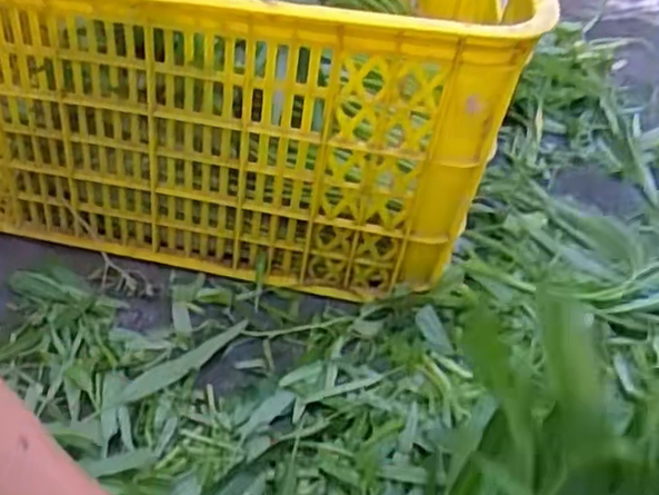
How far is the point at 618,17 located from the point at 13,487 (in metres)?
1.136

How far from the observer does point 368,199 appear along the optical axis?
2.204ft

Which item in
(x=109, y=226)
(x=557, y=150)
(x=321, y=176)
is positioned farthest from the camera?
(x=557, y=150)

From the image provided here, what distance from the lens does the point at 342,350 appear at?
701 millimetres

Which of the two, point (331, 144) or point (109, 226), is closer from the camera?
point (331, 144)

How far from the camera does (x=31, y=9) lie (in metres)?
0.562

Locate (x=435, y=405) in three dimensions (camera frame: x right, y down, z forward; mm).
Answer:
(83, 133, 662)

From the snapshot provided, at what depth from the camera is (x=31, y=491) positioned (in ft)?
0.996

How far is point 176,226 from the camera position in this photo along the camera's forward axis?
71.9 cm

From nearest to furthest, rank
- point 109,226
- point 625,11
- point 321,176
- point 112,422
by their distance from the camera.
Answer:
point 112,422 < point 321,176 < point 109,226 < point 625,11

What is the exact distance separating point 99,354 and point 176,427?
99mm

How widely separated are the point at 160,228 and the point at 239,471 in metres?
0.261

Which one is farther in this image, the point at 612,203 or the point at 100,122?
the point at 612,203

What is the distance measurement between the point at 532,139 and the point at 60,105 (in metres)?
0.592

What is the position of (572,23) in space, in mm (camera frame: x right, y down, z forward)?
(338, -326, 1150)

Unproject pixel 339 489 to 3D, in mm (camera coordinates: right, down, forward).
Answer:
(3, 187, 591)

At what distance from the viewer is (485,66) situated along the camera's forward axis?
557mm

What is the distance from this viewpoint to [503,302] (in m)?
0.750

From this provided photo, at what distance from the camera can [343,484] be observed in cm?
59.4

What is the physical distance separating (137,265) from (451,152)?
326mm

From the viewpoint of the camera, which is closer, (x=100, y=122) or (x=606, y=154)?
(x=100, y=122)

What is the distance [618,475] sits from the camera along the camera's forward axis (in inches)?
18.84

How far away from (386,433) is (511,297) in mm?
208
